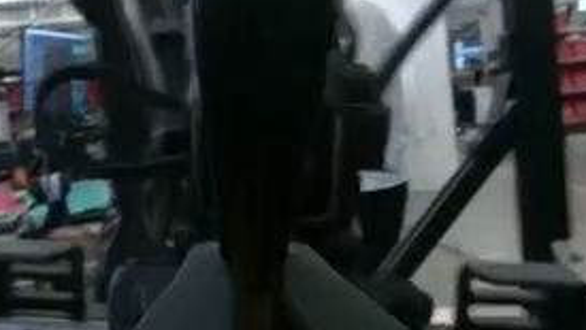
(1) For this photo, is the spot at (156,79) or the spot at (484,282) closer to the camera?
Solution: The spot at (484,282)
(2) For this photo, is the spot at (350,179) or the spot at (518,158) closer to the camera?
Solution: The spot at (350,179)
(3) For this photo, is the spot at (56,307) or the spot at (171,205) closer to the camera?
Solution: The spot at (56,307)
(4) Depth reading at the spot at (482,301) in mm?
Solution: About 216 mm
(5) Give me the direct distance from the spot at (518,158) to the spot at (484,282). [mm]
Solution: About 443 mm
(6) What is the true 3D distance from the spot at (156,79) to the spot at (482,301) in mm?
Solution: About 237 mm
(7) Tell me how far it is between the spot at (56,307) and the spot at (350,179). [mm]
Solution: About 105 mm
